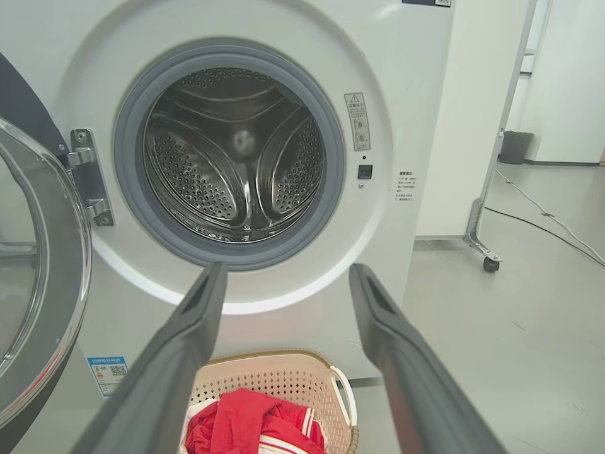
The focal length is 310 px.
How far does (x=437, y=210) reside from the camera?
1220 mm

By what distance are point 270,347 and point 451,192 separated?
0.954m

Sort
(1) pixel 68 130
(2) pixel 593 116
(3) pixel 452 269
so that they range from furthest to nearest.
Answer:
(2) pixel 593 116, (3) pixel 452 269, (1) pixel 68 130

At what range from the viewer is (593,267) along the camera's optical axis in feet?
3.899

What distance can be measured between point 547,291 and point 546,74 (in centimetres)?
273.9

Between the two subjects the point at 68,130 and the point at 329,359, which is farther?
the point at 329,359

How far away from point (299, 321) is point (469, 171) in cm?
95.3

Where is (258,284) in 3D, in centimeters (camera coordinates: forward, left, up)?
(52.9, 7.6, -10.2)

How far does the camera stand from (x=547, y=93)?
2.852m

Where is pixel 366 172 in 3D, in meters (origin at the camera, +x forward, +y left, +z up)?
(0.475, -0.097, 0.081)

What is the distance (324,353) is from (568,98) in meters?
3.608

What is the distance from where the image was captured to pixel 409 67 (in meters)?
0.419

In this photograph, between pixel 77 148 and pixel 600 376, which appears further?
pixel 600 376

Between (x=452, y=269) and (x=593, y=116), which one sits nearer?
(x=452, y=269)

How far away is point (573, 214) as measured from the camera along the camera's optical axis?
1.768m

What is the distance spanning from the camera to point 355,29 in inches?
15.51

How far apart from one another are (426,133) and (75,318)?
1.619ft

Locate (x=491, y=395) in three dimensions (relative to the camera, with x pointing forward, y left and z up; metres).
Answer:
(0.650, -0.411, -0.367)

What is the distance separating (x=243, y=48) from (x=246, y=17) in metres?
0.034

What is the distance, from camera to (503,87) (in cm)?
105.1

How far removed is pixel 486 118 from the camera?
1090 mm

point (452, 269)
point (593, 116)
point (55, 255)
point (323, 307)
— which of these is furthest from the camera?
point (593, 116)

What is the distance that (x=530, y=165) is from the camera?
119.54 inches
